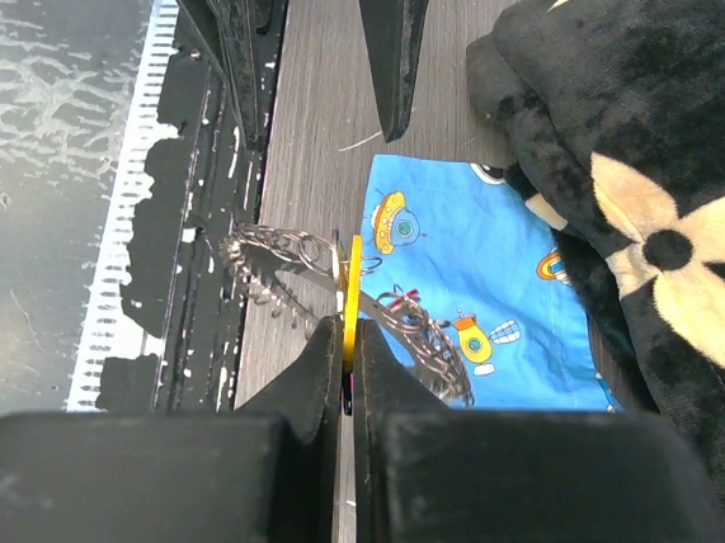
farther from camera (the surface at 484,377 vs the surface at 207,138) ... surface at 207,138
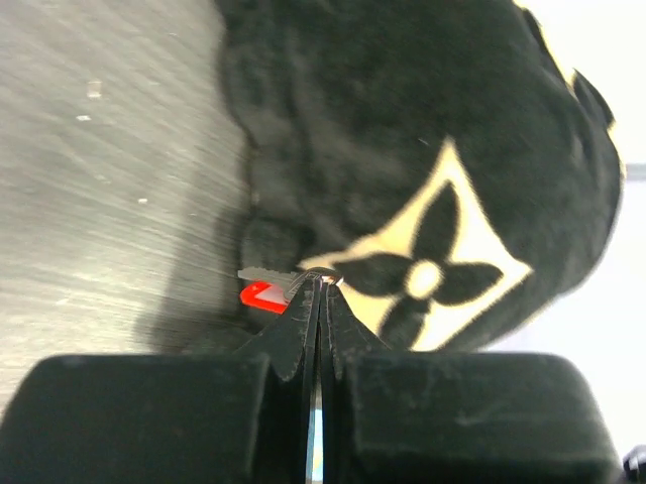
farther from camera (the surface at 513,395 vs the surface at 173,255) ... surface at 173,255
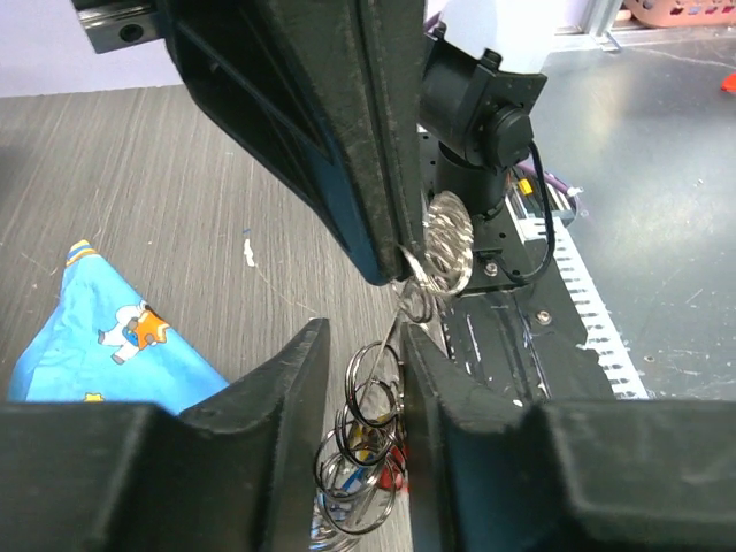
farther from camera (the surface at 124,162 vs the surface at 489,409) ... surface at 124,162
